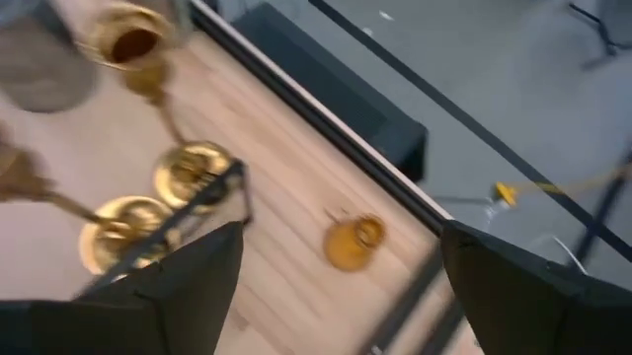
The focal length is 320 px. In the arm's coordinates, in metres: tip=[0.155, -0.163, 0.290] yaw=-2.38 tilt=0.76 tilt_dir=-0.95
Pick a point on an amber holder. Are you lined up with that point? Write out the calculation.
Amber holder: pixel (351, 243)
Spot straight below the gripper: (288, 290)
Offset right in the image ≈ 0.067 m
Offset up in the image ≈ 0.049 m
Image right, in the arm's axes = (cos(yaw), sin(yaw)) = (cos(-2.38), sin(-2.38)) = (-0.724, -0.690)
Image up, in the arm's axes = (-sin(yaw), cos(yaw)) = (0.690, -0.724)
Move = offset right × image right + offset up × image up = 0.067 × (-0.724, -0.690) + 0.049 × (0.690, -0.724) = (-0.015, -0.082) m
New position = tip + move = (0.155, -0.163) + (-0.015, -0.082) = (0.140, -0.245) m
Length of the move = √((-0.015)² + (-0.082)²) = 0.083 m
Lined up (within 0.02 m)? 0.083 ≥ 0.02, so no
